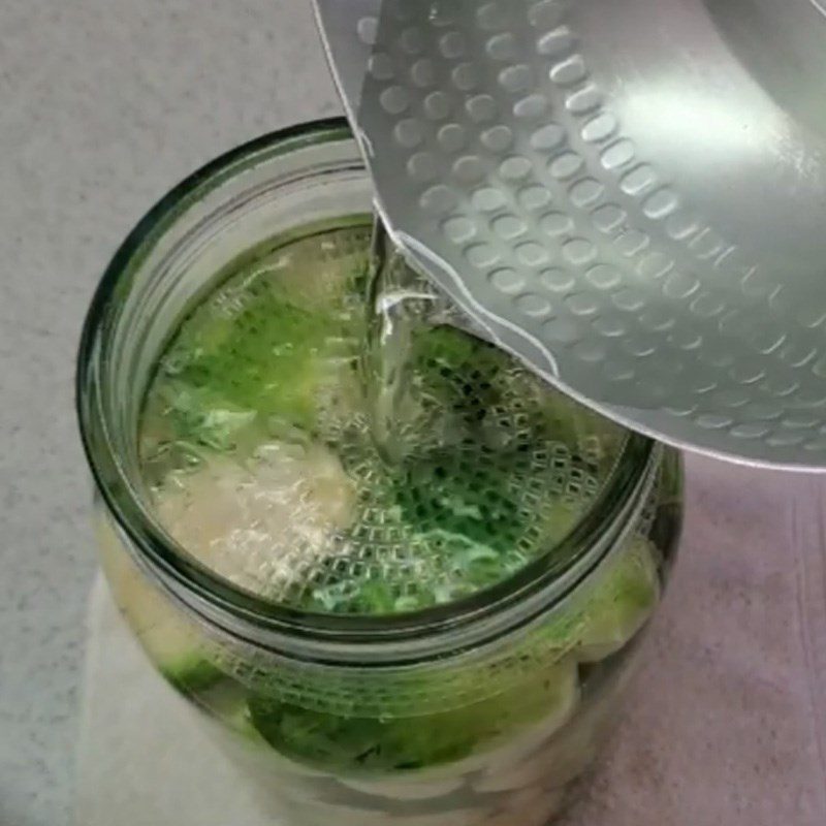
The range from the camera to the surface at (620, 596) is 438 mm.
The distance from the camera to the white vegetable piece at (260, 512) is 437 mm.
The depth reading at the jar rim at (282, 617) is 399 mm.
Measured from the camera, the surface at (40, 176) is 576 mm away.
